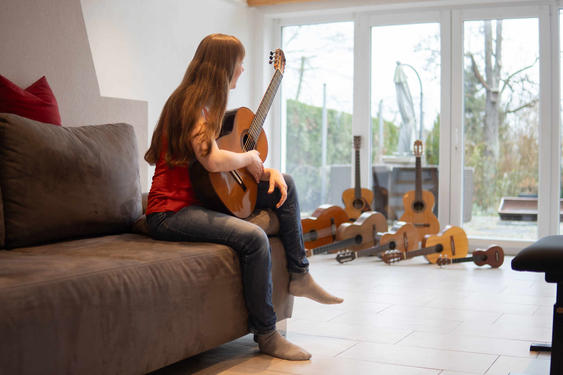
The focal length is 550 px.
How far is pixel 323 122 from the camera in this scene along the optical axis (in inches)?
200

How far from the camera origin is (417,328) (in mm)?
2268

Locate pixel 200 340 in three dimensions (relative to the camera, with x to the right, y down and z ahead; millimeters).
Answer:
(-252, 473, 1688)

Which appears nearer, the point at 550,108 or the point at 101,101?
the point at 101,101

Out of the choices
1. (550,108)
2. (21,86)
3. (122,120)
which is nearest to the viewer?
(21,86)

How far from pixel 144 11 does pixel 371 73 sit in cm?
210

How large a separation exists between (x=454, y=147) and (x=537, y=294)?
1.91m

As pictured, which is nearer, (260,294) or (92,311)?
(92,311)

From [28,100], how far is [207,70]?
0.88 m

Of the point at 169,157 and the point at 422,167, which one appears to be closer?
the point at 169,157

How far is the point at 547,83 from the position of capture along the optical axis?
436 cm

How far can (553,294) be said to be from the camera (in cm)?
290

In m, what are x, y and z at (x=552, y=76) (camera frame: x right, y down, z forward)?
(2.16, -0.88, 4.36)

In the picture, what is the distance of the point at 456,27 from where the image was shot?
4.57 m

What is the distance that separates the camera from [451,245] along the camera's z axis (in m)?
3.94

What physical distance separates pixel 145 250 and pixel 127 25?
2309 mm

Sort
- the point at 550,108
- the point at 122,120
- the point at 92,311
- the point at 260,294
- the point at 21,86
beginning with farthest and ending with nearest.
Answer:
the point at 550,108
the point at 122,120
the point at 21,86
the point at 260,294
the point at 92,311

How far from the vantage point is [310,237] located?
13.9 ft

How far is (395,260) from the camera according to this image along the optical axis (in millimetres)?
3896

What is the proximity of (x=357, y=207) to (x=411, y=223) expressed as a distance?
22.4 inches

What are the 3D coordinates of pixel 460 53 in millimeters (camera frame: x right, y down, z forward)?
(1500, -1118, 4570)

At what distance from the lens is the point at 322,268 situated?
376cm

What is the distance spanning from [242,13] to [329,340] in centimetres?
356
